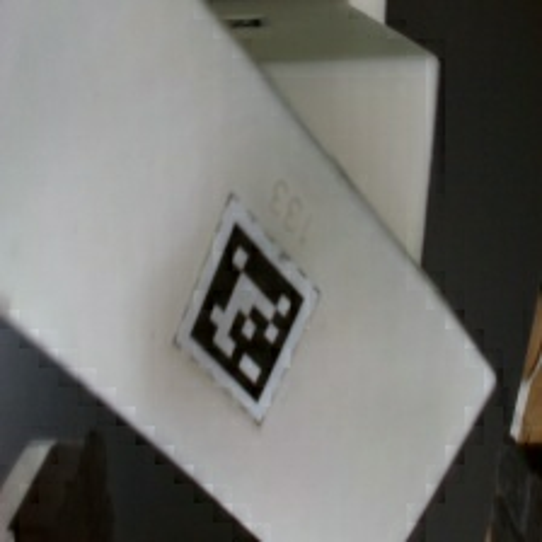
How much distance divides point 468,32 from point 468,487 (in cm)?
22.3

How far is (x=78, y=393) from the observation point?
28.3 centimetres

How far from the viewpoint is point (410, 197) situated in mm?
125

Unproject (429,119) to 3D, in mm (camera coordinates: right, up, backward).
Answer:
(49, 26, -121)

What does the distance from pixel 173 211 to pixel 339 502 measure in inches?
2.52

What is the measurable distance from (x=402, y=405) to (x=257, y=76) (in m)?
0.061

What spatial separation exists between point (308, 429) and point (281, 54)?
0.218 ft

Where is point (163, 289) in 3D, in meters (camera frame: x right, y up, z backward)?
(-0.026, -0.003, -0.089)

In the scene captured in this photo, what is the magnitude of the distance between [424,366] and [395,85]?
4.9cm

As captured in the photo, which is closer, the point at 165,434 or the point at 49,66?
the point at 49,66

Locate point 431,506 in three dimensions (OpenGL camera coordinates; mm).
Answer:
(141, -121, -344)

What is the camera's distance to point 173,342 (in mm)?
92

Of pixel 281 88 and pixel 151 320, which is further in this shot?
pixel 281 88

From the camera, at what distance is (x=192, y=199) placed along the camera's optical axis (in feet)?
0.281

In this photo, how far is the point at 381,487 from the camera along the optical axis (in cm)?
10.7

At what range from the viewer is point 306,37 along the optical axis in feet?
0.467

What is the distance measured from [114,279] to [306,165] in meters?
0.046

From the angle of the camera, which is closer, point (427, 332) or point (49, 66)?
point (49, 66)

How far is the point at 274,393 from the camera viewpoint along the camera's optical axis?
9.8 centimetres

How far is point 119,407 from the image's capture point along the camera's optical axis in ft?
0.310

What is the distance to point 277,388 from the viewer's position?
9.8 centimetres
